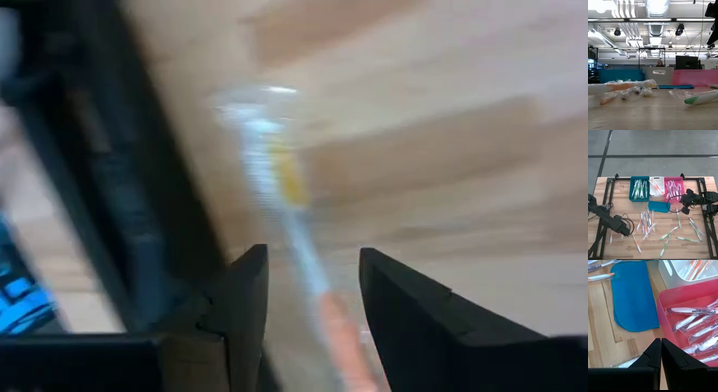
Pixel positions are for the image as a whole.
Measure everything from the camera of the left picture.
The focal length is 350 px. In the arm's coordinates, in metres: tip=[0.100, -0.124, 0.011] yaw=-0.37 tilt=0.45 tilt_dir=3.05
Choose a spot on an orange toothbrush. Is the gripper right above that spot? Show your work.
Orange toothbrush: at (295, 235)
Going straight down, the gripper lands at: (333, 230)
Offset right in the image ≈ -0.015 m
Offset up in the image ≈ -0.007 m
Image right, in the arm's axes = (cos(yaw), sin(yaw)) = (cos(-0.37), sin(-0.37)) = (0.932, -0.362)
Image up, in the arm's axes = (-sin(yaw), cos(yaw)) = (0.362, 0.932)
Move = offset right * image right + offset up * image up = -0.015 * (0.932, -0.362) + (-0.007) * (0.362, 0.932) = (-0.017, -0.001) m
Goal = tip + move = (0.100, -0.124) + (-0.017, -0.001) = (0.083, -0.125) m
Length of the move = sqrt((-0.017)^2 + (-0.001)^2) = 0.017 m
Lined up (within 0.02 m)? 0.017 < 0.02, so yes
